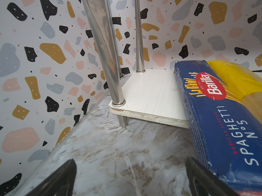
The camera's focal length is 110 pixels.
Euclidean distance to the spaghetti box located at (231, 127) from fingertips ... 11 cm
